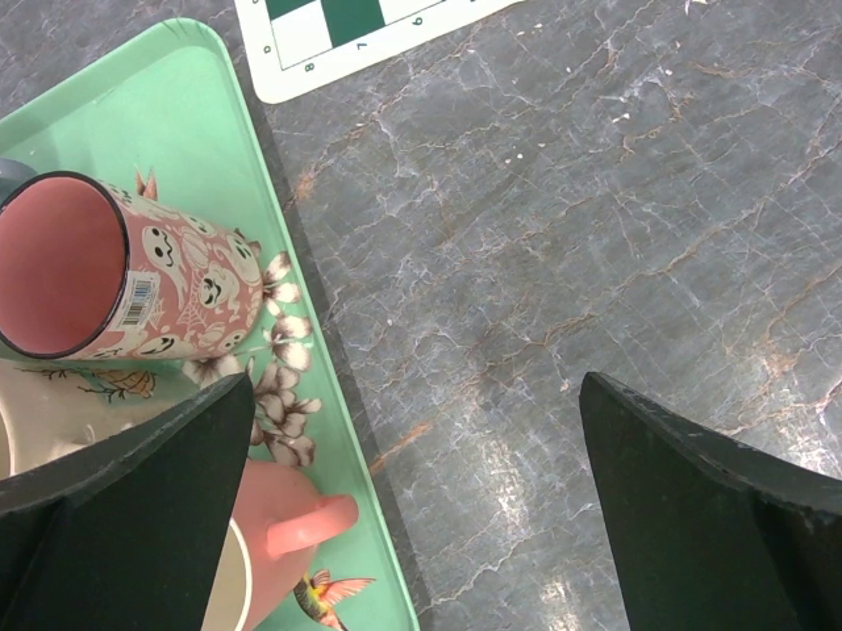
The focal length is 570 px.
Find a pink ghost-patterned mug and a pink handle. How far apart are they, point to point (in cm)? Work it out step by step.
Pink ghost-patterned mug: at (171, 309), depth ≈ 27.6 cm
Pink handle: at (311, 529), depth ≈ 24.4 cm
Difference in the image plane ≈ 12.0 cm
Depth difference = 27.6 - 24.4 = 3.2 cm
Total distance = √(difference in the image plane² + depth difference²) = √(12.0² + 3.2²) = 12.4 cm
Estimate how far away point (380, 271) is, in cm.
34.3
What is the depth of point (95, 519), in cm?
7.7
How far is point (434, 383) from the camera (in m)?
0.329
